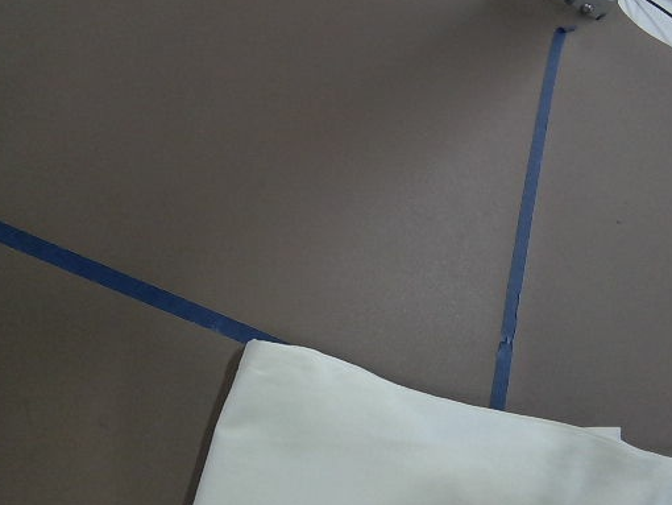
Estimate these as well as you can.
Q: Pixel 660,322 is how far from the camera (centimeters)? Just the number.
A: 42.4
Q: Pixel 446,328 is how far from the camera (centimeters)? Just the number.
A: 36.4
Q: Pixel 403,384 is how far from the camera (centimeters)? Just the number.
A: 33.9
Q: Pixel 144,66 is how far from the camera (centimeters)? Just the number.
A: 36.5
